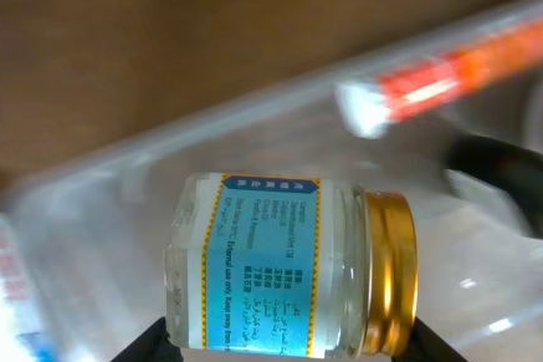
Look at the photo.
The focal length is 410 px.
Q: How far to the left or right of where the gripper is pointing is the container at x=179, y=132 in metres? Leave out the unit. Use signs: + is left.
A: +0.06
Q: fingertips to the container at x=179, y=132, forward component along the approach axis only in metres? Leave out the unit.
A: 0.15
